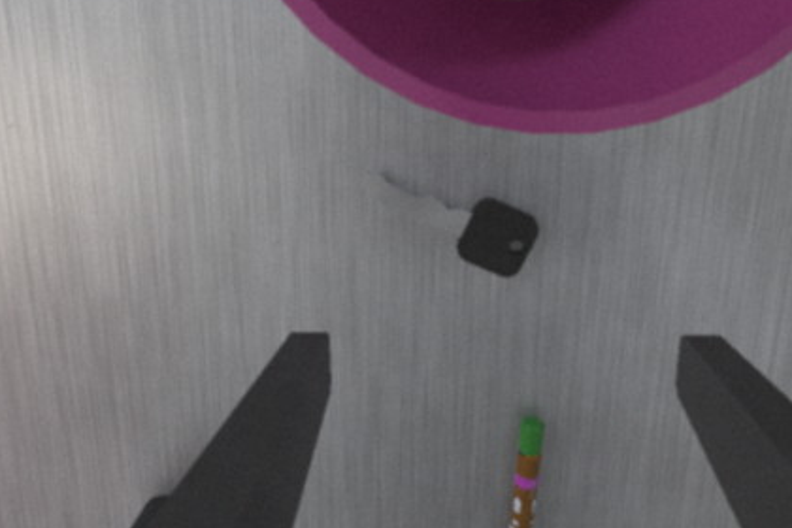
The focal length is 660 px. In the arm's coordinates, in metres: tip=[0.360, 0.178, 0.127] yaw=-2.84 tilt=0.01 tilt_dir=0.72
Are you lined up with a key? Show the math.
Key: at (472, 227)
Where the gripper would land: (493, 255)
Error right in the picture: about -0.006 m
Error up in the picture: about 0.008 m
Picture right, in the arm's axes = (cos(yaw), sin(yaw)) = (cos(-2.84), sin(-2.84)) = (-0.955, -0.297)
Picture up, in the arm's axes = (-sin(yaw), cos(yaw)) = (0.297, -0.955)
Move = error right * picture right + error up * picture up = -0.006 * (-0.955, -0.297) + 0.008 * (0.297, -0.955) = (0.008, -0.006) m
Goal = tip + move = (0.360, 0.178) + (0.008, -0.006) = (0.368, 0.172) m
Length of the move = sqrt(0.008^2 + (-0.006)^2) = 0.010 m
Lined up (within 0.02 m)? 0.010 < 0.02, so yes
